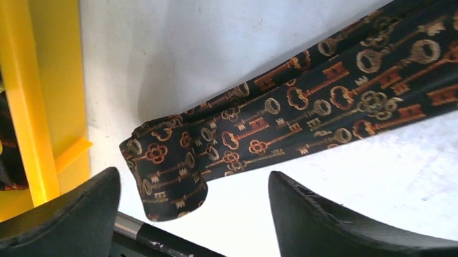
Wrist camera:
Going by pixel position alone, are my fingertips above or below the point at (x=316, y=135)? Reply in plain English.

In the image, the fingertips are below the point at (x=316, y=135).

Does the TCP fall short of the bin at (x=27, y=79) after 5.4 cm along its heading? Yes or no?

no

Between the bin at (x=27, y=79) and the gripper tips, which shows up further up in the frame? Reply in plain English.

In the frame, the bin at (x=27, y=79) appears further up.

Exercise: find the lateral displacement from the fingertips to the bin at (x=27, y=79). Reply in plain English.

The sideways correction needed to align the end effector with the bin at (x=27, y=79) is 7.5 cm left.

